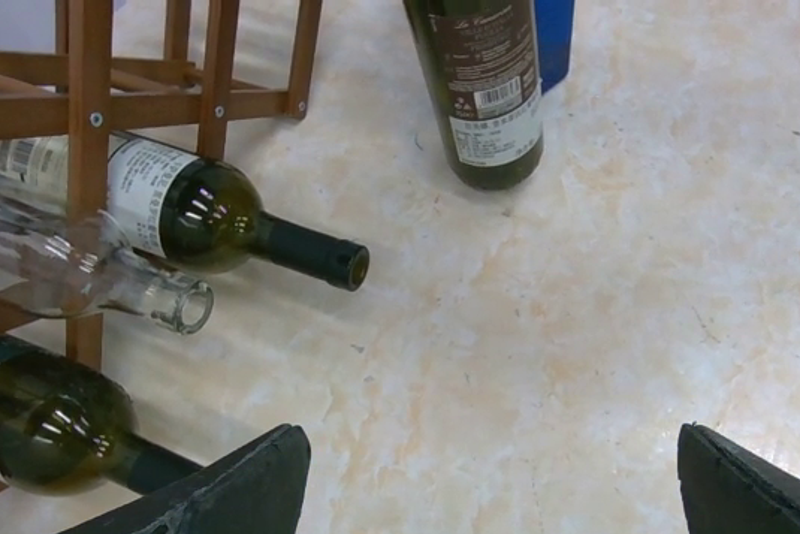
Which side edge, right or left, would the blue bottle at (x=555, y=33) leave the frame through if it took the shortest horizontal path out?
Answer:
right
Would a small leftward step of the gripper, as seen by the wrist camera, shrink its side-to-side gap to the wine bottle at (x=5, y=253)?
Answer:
yes
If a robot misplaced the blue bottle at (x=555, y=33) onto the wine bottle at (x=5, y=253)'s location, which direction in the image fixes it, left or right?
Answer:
right
